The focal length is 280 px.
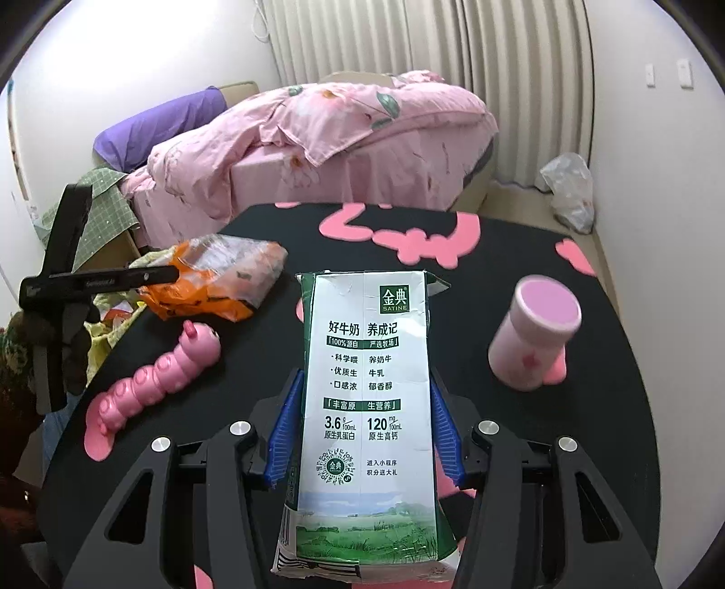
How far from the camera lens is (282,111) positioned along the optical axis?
500mm

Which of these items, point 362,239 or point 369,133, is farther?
point 369,133

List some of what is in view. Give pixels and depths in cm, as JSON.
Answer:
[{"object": "pink caterpillar toy", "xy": [159, 376], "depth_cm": 17.0}, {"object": "green-and-white milk carton", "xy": [366, 408], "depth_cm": 10.0}, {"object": "bed", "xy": [363, 150], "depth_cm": 41.2}, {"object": "black counter", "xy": [499, 290], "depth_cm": 25.3}, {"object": "tipped pink cup", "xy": [535, 335], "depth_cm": 14.6}]

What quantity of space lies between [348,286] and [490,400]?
5.14 inches

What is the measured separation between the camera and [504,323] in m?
0.179

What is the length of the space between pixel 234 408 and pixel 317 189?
16.63 inches

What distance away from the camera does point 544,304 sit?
0.486 ft

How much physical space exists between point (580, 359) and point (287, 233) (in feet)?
1.193

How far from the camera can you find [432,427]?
0.096 meters

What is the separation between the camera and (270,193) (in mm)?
549

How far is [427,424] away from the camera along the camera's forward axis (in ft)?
0.313

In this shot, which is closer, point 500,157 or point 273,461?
point 273,461

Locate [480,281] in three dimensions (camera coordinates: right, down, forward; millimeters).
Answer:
(120, -24, 265)

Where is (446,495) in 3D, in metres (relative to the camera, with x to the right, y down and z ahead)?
(0.048, 0.111, 0.130)

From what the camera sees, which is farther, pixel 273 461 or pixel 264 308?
pixel 264 308

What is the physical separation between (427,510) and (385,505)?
0.015m

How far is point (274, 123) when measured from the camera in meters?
0.505

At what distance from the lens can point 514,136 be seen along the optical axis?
150.7cm
